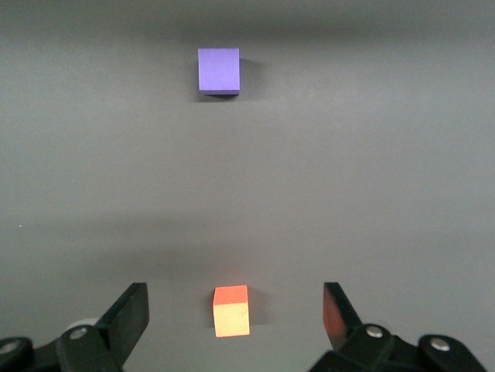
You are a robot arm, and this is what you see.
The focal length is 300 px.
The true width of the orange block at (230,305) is 6.0 centimeters.
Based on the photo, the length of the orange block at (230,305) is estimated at 8.3 centimeters.
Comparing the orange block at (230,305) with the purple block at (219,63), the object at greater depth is the orange block.
